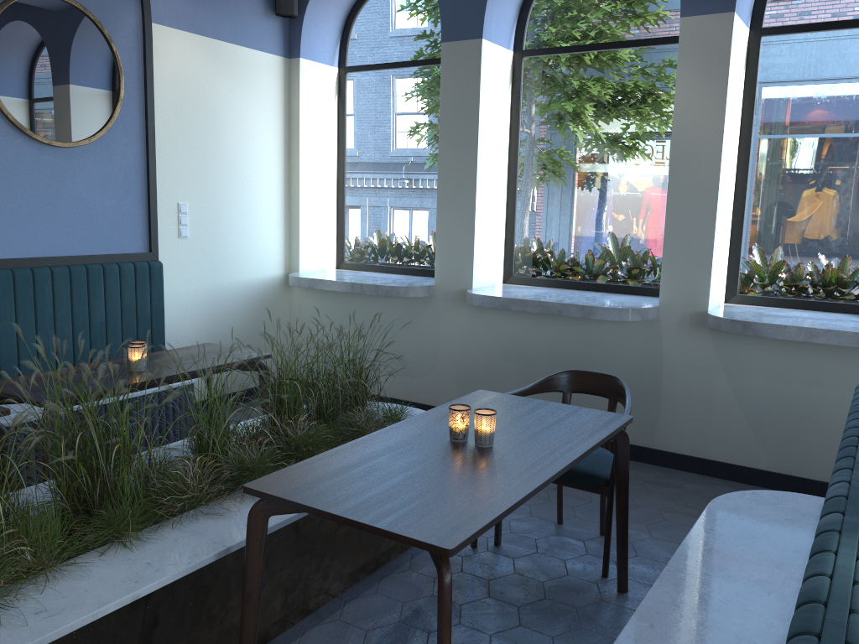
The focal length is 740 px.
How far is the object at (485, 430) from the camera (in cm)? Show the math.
Opposite edges: (484, 408), (484, 447)
True size ≈ 13.5 cm
Apparent size = 447 − 408 = 39 px
Distance = focal length × true size / apparent size = 740 × 13.5 / 39 = 256.2 cm
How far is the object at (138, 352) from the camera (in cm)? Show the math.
Opposite edges: (140, 340), (140, 366)
True size ≈ 12.5 cm
Apparent size = 366 − 340 = 26 px
Distance = focal length × true size / apparent size = 740 × 12.5 / 26 = 355.8 cm
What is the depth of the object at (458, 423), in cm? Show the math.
Opposite edges: (459, 404), (459, 442)
True size ≈ 13.4 cm
Apparent size = 442 − 404 = 38 px
Distance = focal length × true size / apparent size = 740 × 13.4 / 38 = 260.9 cm
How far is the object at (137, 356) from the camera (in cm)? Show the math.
Opposite edges: (136, 340), (136, 372)
True size ≈ 15.1 cm
Apparent size = 372 − 340 = 32 px
Distance = focal length × true size / apparent size = 740 × 15.1 / 32 = 349.2 cm
